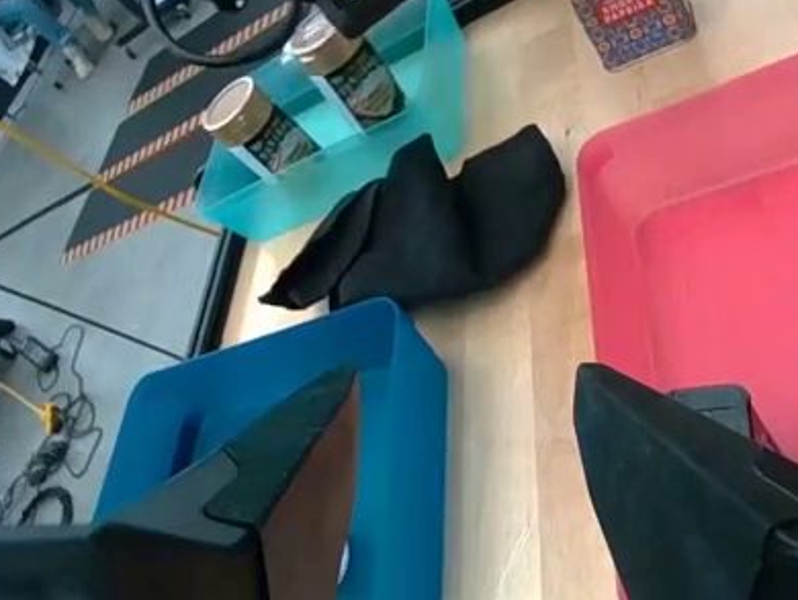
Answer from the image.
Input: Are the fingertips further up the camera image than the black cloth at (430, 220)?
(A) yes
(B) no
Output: (B)
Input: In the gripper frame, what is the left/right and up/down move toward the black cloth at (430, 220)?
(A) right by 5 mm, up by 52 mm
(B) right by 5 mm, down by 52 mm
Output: (B)
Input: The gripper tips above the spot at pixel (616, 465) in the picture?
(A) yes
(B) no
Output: (A)
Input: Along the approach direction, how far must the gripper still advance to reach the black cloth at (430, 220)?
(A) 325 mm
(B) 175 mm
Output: (A)
